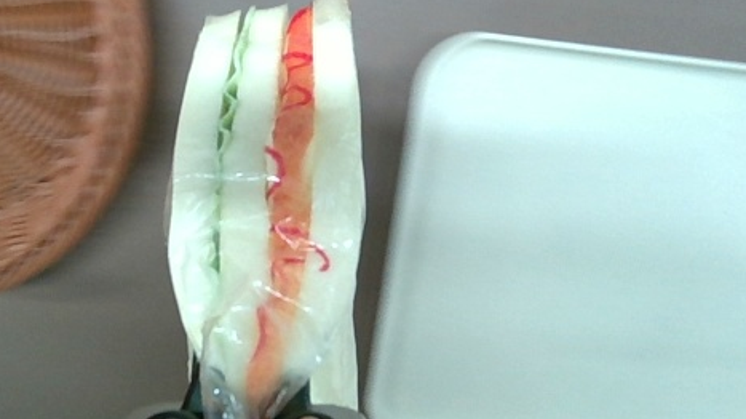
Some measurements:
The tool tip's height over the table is 211 mm.
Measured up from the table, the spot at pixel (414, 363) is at 0 mm.
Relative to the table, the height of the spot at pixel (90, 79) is 16 mm.
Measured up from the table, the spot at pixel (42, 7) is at 15 mm.
